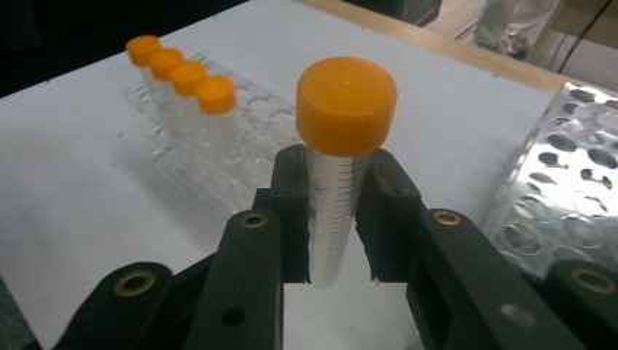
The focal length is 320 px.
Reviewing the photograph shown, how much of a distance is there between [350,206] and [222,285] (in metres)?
0.041

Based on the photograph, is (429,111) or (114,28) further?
(114,28)

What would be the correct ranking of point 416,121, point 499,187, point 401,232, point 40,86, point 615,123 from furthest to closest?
point 40,86 → point 416,121 → point 499,187 → point 615,123 → point 401,232

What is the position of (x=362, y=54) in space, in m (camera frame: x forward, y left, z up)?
(0.428, -0.072, 0.163)

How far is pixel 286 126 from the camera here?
22.6 cm

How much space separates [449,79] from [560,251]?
0.934 ft

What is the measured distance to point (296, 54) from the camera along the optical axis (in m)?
0.427

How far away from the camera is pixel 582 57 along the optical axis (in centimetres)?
173.2

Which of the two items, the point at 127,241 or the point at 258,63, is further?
the point at 258,63

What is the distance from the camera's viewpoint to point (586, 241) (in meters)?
0.164

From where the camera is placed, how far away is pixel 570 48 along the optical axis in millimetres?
1264

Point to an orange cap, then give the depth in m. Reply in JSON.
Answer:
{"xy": [346, 105], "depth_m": 0.054}

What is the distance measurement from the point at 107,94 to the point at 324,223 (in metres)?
0.380

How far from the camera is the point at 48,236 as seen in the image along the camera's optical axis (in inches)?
9.63

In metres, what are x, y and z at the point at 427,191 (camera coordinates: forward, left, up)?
(0.278, -0.105, -0.015)

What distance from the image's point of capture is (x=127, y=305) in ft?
0.173

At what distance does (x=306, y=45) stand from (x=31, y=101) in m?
0.336

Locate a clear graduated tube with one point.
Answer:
(335, 204)

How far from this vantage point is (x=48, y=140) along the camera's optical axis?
1.028 feet
